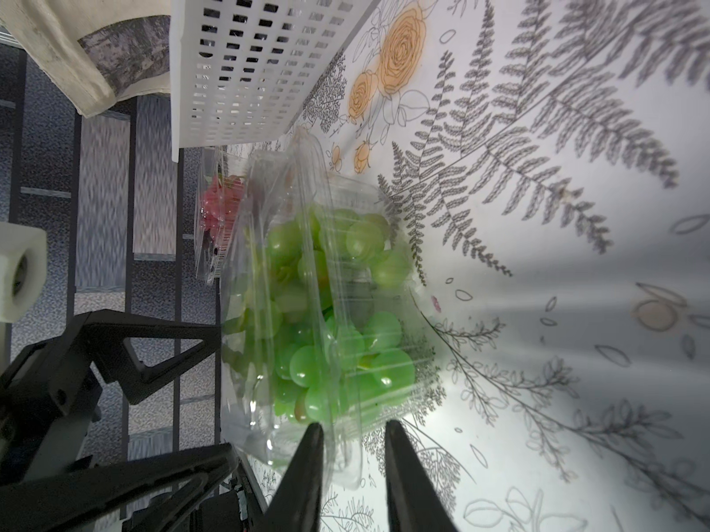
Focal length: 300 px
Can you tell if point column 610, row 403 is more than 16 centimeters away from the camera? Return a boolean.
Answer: false
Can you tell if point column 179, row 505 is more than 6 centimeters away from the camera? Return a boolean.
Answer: true
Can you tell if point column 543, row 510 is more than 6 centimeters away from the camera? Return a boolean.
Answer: true
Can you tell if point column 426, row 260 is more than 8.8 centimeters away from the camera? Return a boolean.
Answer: true
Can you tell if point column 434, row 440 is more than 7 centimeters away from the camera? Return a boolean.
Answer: true
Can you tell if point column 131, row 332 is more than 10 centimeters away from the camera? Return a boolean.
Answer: true
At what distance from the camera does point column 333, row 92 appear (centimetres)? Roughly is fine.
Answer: The camera is 24 centimeters from point column 333, row 92.
